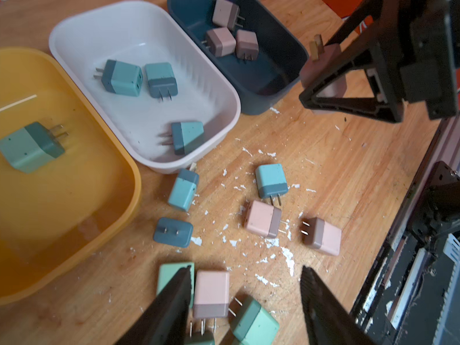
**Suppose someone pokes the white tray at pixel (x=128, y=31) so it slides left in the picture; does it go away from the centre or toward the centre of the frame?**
Away from the centre.

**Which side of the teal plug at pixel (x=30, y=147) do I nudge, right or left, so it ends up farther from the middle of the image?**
Right.

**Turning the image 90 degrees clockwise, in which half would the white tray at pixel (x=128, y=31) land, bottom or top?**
Top.

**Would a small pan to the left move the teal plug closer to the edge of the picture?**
No.

